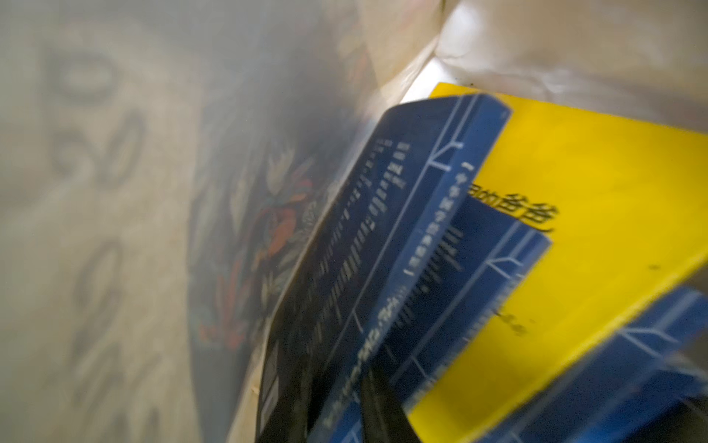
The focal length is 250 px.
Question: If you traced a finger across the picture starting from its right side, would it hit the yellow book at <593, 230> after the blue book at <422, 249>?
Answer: no

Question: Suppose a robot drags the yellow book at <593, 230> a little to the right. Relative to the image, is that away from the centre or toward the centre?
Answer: away from the centre

